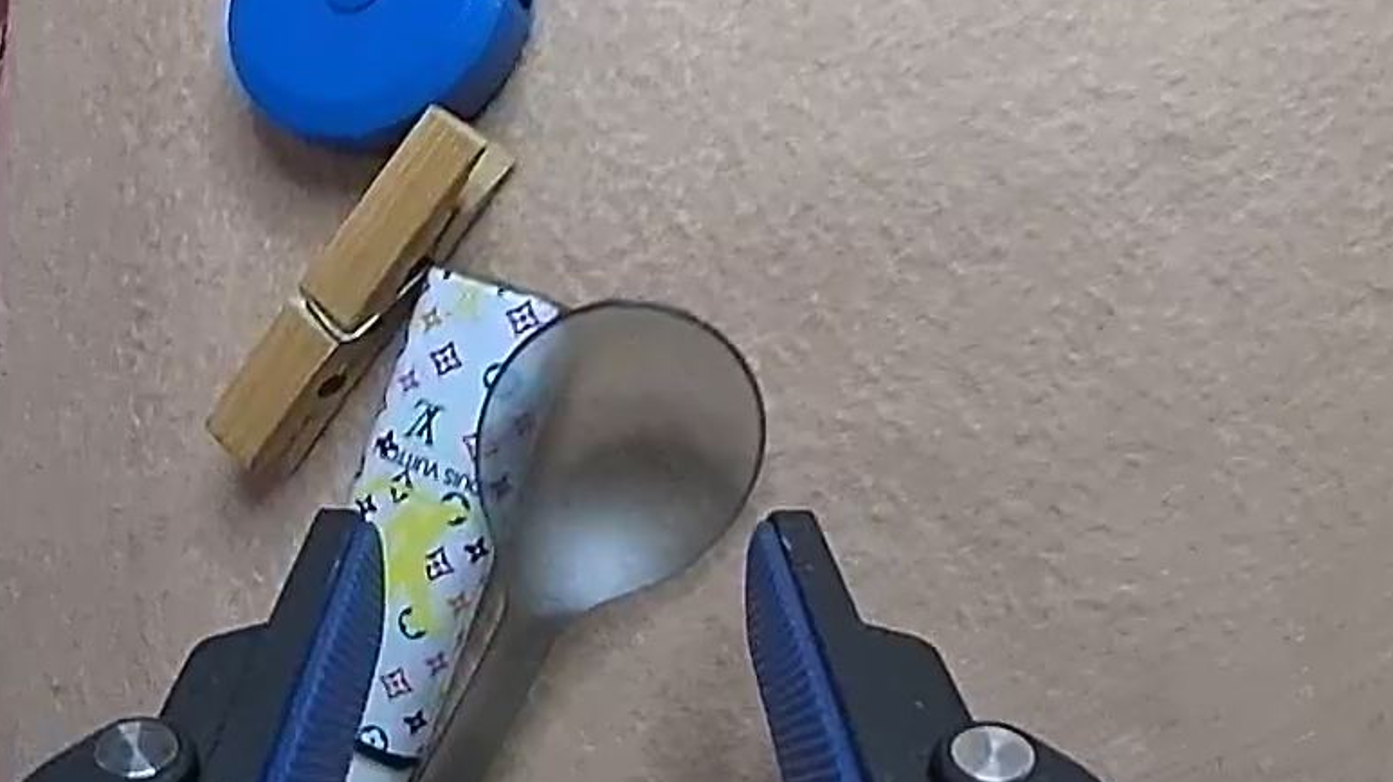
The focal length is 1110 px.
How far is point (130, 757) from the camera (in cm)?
7.4
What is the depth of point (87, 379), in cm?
18.3
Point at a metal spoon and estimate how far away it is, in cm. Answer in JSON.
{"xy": [557, 555], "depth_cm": 14.4}
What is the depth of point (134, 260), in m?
0.185
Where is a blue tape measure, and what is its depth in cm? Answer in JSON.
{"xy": [377, 24], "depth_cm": 16.5}
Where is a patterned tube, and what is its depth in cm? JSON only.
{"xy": [431, 519], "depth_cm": 14.9}
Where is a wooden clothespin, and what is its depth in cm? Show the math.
Location: (359, 294)
Edges: (232, 462), (474, 128)
Size in the image = sqrt((474 - 232)**2 + (462 - 128)**2) = 412 px
Real size ~ 6.1 cm
Depth = focal length * real size / size in the image = 1110 * 6.1 / 412 = 16.4 cm
